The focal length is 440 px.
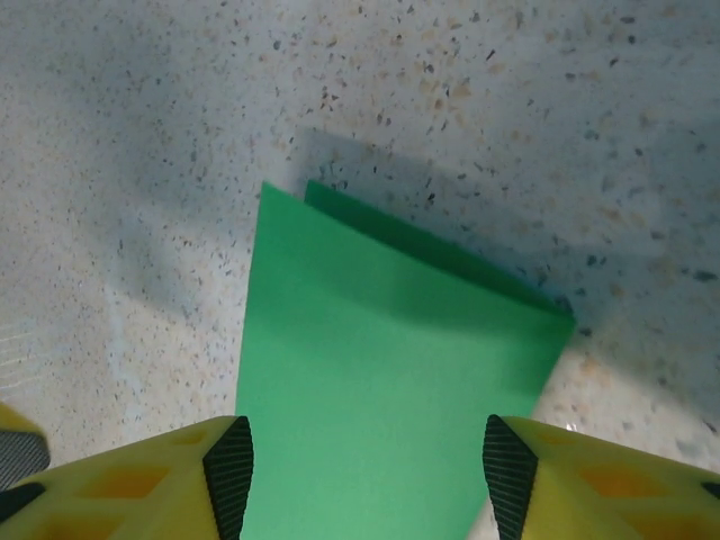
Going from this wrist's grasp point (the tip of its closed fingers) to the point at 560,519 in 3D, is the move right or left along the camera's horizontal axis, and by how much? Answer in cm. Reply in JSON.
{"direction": "right", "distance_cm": 2.6}

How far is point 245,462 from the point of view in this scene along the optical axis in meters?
0.090

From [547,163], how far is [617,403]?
59 millimetres

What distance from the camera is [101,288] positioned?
26.1 cm

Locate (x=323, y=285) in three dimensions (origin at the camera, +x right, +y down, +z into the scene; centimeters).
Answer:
(-1.3, 0.4, 14.7)

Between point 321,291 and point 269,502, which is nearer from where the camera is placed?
point 321,291

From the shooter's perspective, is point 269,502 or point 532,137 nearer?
point 532,137

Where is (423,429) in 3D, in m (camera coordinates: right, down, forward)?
(0.019, 0.048, 0.137)

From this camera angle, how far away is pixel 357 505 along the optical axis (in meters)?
0.161

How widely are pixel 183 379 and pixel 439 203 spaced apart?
16.7 centimetres

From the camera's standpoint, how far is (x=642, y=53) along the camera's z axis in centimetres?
8.9

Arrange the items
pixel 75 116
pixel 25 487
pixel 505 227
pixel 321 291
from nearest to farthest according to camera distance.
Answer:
1. pixel 25 487
2. pixel 505 227
3. pixel 321 291
4. pixel 75 116

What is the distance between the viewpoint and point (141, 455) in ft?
0.235

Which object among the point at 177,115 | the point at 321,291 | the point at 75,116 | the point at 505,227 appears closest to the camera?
the point at 505,227

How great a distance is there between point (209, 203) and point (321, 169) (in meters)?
0.063

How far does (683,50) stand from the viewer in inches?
3.36

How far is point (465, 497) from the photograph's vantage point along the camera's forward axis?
0.133 meters

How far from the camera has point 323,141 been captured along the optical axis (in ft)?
0.467

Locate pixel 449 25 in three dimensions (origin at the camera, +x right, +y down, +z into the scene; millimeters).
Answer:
(22, -64, 112)

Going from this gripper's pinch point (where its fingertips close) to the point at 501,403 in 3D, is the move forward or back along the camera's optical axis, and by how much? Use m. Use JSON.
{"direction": "forward", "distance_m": 0.027}

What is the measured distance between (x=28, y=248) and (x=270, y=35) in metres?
0.288

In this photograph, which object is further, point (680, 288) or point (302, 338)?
point (302, 338)

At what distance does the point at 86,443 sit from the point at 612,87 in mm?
388

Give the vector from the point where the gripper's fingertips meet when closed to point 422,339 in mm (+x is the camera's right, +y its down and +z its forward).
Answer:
(17, -16, 37)

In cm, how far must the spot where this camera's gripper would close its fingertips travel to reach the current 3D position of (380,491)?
7.3

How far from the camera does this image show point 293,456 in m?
0.176

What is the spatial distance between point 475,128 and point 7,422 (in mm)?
193
